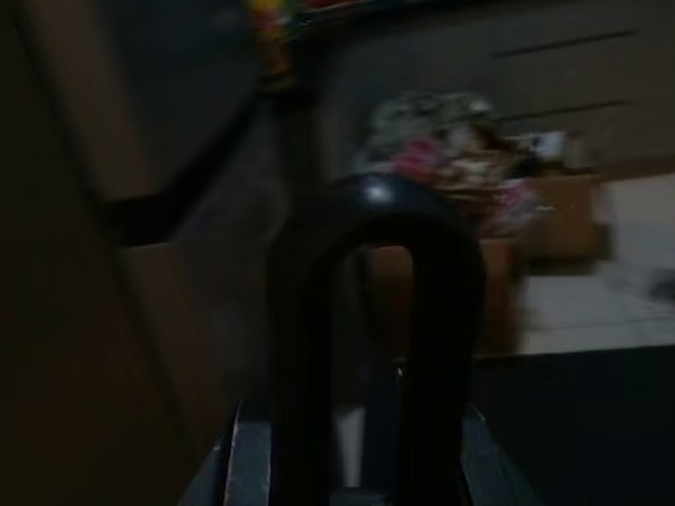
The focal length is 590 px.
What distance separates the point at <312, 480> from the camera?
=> 70 millimetres
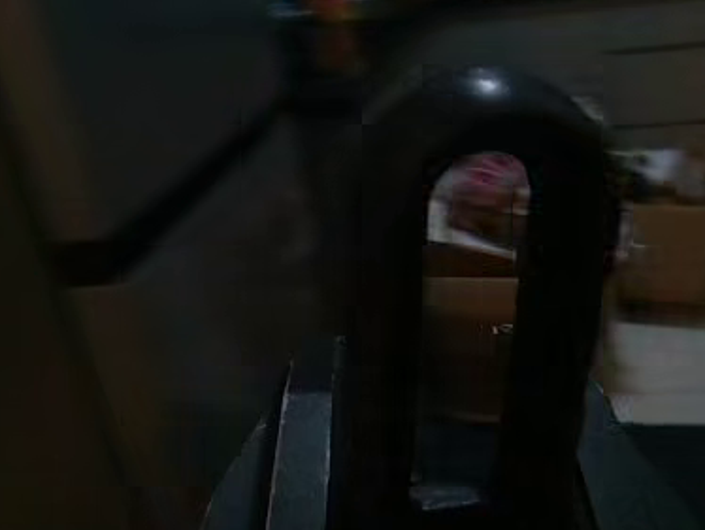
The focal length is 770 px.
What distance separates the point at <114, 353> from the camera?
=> 654 millimetres
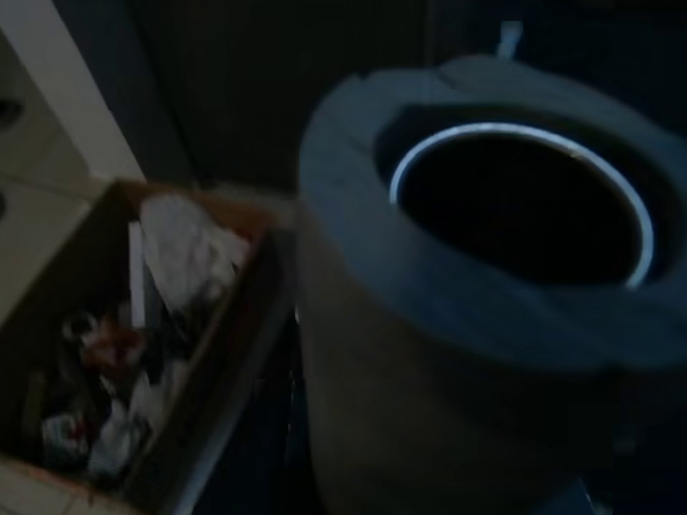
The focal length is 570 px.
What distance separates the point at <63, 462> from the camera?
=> 835 millimetres
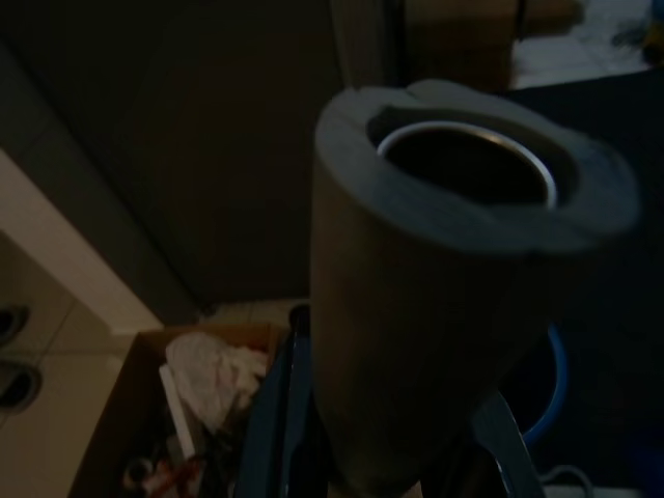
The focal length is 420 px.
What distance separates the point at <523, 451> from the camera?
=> 69 millimetres
